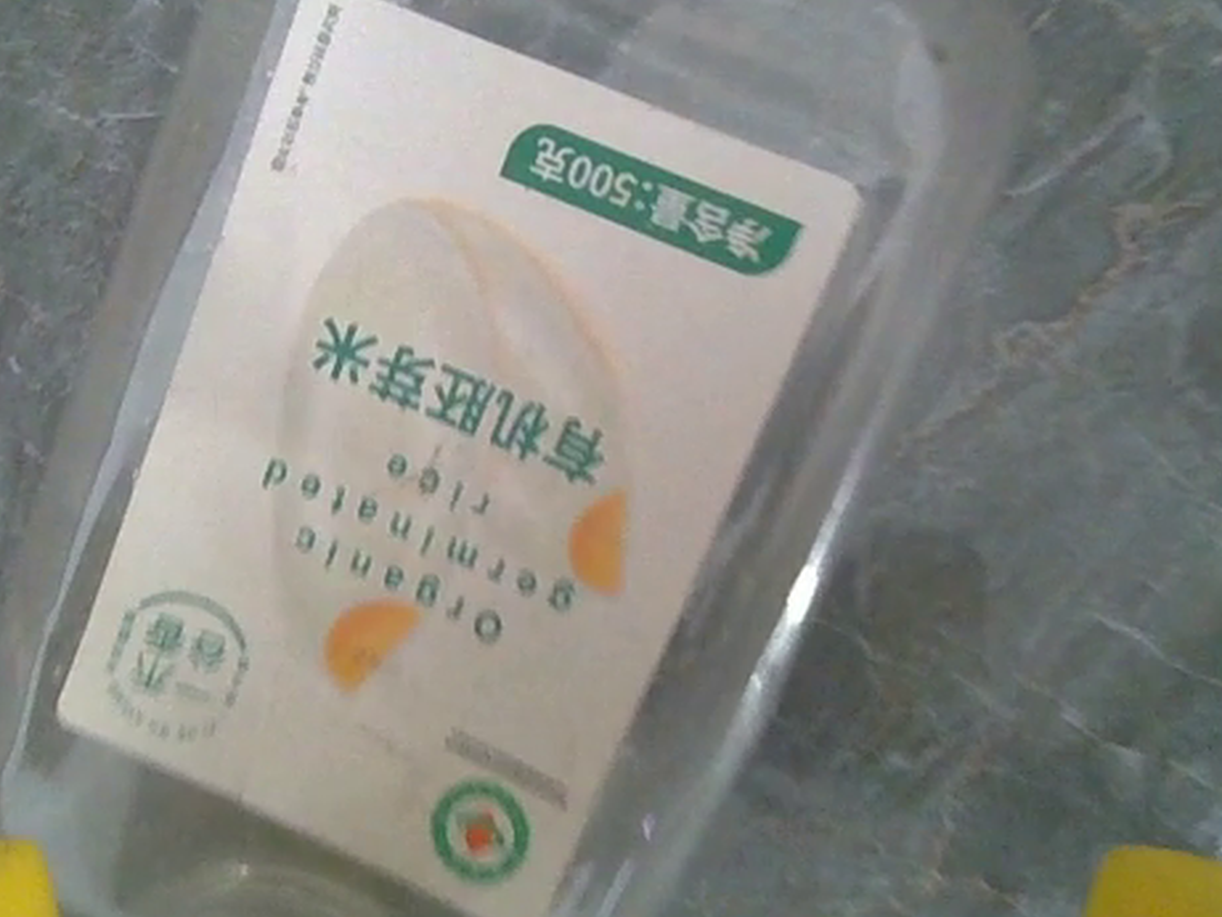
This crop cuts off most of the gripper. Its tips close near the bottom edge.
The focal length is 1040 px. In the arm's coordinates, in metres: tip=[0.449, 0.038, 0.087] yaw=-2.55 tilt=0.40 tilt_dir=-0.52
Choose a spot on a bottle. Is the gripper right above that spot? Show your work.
Bottle: at (565, 194)
Spot straight below the gripper: (601, 814)
Gap right in the picture ≈ -0.003 m
Gap up in the picture ≈ 0.065 m
Picture right, in the arm's axes = (cos(yaw), sin(yaw)) = (cos(-2.55), sin(-2.55)) = (-0.830, -0.558)
Picture up, in the arm's axes = (-sin(yaw), cos(yaw)) = (0.558, -0.830)
Move = gap right × picture right + gap up × picture up = -0.003 × (-0.830, -0.558) + 0.065 × (0.558, -0.830) = (0.039, -0.052) m
New position = tip + move = (0.449, 0.038) + (0.039, -0.052) = (0.488, -0.014) m
Distance to move = √(0.039² + (-0.052)²) = 0.065 m
Lined up (within 0.02 m)? 0.065 ≥ 0.02, so no
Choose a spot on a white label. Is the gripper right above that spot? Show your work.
White label: at (507, 306)
Spot straight below the gripper: (601, 814)
Gap right in the picture ≈ -0.010 m
Gap up in the picture ≈ 0.054 m
Picture right, in the arm's axes = (cos(yaw), sin(yaw)) = (cos(-2.55), sin(-2.55)) = (-0.830, -0.558)
Picture up, in the arm's axes = (-sin(yaw), cos(yaw)) = (0.558, -0.830)
Move = gap right × picture right + gap up × picture up = -0.010 × (-0.830, -0.558) + 0.054 × (0.558, -0.830) = (0.038, -0.039) m
New position = tip + move = (0.449, 0.038) + (0.038, -0.039) = (0.487, -0.001) m
Distance to move = √(0.038² + (-0.039)²) = 0.054 m
Lined up (within 0.02 m)? 0.054 ≥ 0.02, so no
